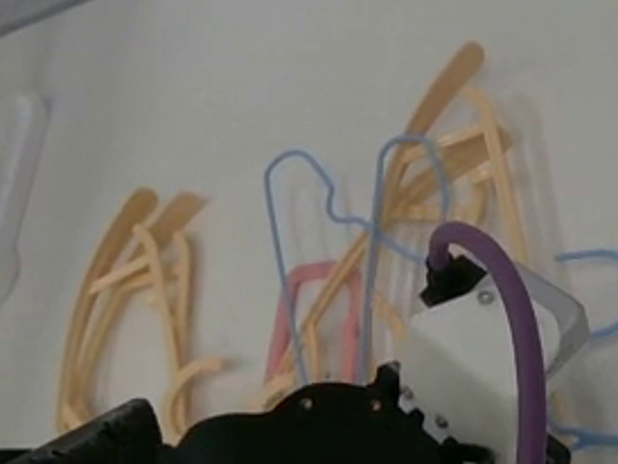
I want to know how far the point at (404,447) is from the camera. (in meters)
0.253 m
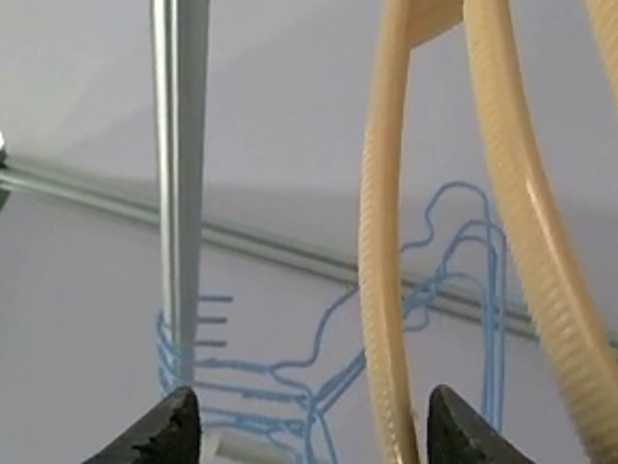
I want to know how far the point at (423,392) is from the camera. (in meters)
1.015 m
